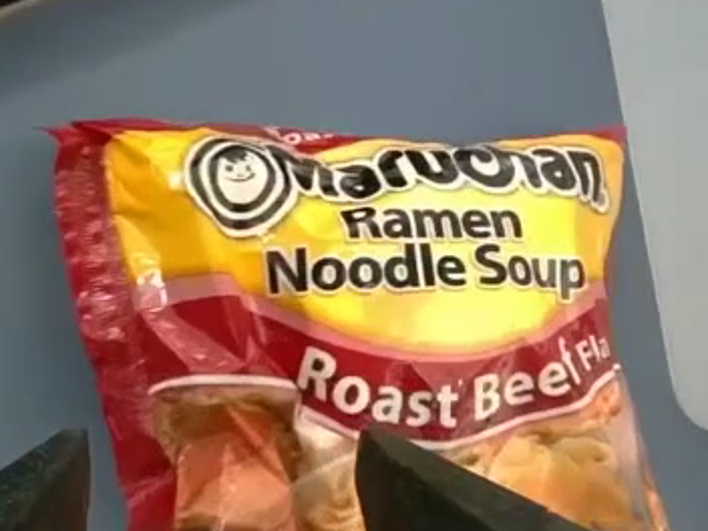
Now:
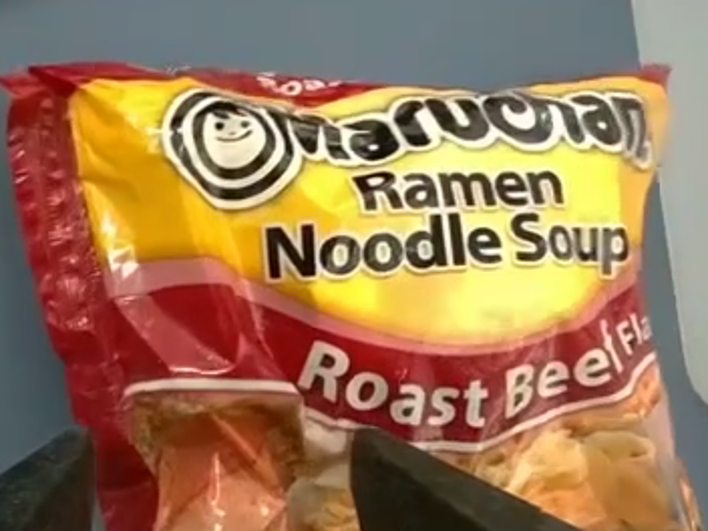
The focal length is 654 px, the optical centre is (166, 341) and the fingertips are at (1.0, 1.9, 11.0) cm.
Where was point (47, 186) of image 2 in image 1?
[84, 218]
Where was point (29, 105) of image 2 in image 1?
[71, 152]
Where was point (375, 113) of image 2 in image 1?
[361, 160]
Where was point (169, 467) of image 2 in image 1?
[187, 456]
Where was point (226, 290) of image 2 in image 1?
[235, 302]
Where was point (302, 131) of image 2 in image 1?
[300, 171]
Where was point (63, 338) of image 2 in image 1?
[95, 347]
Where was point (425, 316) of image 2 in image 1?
[403, 329]
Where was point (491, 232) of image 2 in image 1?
[457, 259]
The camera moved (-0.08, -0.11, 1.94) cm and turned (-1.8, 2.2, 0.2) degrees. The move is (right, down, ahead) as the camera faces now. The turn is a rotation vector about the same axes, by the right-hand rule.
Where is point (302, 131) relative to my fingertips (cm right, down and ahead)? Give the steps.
Match in image 1: (300, 171)
Lens distortion: small
Without the rotation = (300, 171) rotated by (1.8, -2.2, -0.2) degrees = (274, 150)
Shift in x = 274 − 302 = -28 px
Pixels from centre = 274 − 166 = 108 px
Depth = (focal length × move right − pixels from centre × move ahead) / shift = (654 × (-0.08) − 108 × 1.94) / (-28) = (-52.32 − 209.52) / (-28) = -261.84 / (-28) = 9.4 cm
Right of the camera = (x − centre x) × depth / focal length = (302 − 166) × 9.4 / 654 = 2.0 cm
Down from the camera = (y − centre y) × depth / focal length = (131 − 341) × 9.4 / 654 = -3.0 cm
Offset = (right, down, depth) − fingertips = (2.0, -3.0, 9.4) − (1.0, 1.9, 11.0) = (1.0, -4.9, -1.6) cm
Between the fingers? no
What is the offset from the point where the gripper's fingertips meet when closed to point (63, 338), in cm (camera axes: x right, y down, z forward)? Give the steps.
Match in image 1: (95, 347)
Lens distortion: small, but the parallax is too slight for a reliable depth
Depth ≈ 10.5 cm
Right of the camera = (x − centre x) × depth / focal length = (63 − 166) × 10.5 / 654 = -1.7 cm
Down from the camera = (y − centre y) × depth / focal length = (338 − 341) × 10.5 / 654 = 0.0 cm
Offset = (right, down, depth) − fingertips = (-1.7, 0.0, 10.5) − (1.0, 1.9, 11.0) = (-2.7, -1.9, -0.5) cm
Between the fingers? no
